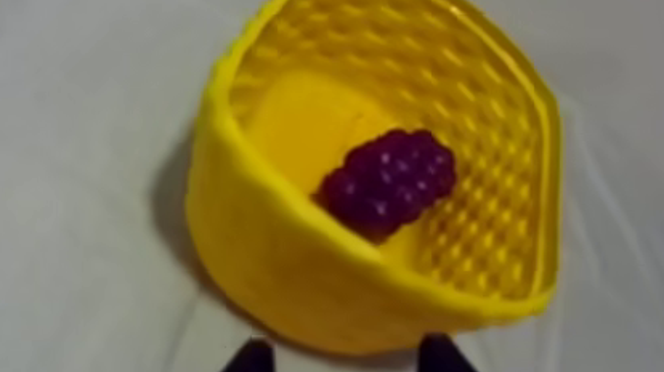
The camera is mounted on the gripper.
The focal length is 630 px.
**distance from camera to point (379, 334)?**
About 27.8 centimetres

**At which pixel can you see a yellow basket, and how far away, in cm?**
(279, 263), 25.1 centimetres

